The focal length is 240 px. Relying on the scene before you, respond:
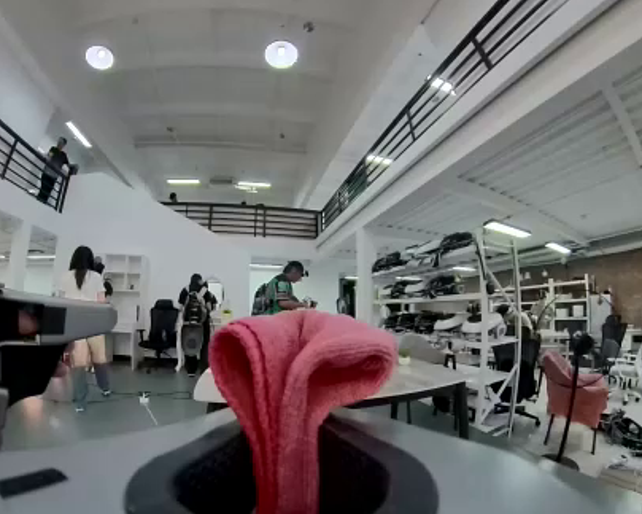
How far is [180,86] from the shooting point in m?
4.34

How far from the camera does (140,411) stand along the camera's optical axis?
1556mm

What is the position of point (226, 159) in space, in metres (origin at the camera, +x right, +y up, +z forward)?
(-2.884, 3.111, 7.000)

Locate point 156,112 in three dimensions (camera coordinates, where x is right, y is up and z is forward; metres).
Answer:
(-3.962, 3.784, 4.805)

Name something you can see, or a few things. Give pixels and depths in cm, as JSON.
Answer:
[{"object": "table", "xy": [437, 376], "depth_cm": 94.6}]

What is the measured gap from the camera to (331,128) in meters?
5.59

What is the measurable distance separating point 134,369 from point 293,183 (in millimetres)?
7551

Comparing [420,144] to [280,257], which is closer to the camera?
[420,144]

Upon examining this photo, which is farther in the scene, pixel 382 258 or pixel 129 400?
pixel 382 258

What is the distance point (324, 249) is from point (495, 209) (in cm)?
339.5

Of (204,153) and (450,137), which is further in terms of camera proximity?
(204,153)

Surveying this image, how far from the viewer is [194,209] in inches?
213.49

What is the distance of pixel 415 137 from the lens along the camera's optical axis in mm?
2880

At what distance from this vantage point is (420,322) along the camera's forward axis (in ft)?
8.68

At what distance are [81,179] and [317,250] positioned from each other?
210.77 inches

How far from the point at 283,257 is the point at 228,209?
6.044ft

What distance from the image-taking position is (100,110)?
3867 millimetres

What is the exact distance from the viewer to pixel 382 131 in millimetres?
5023
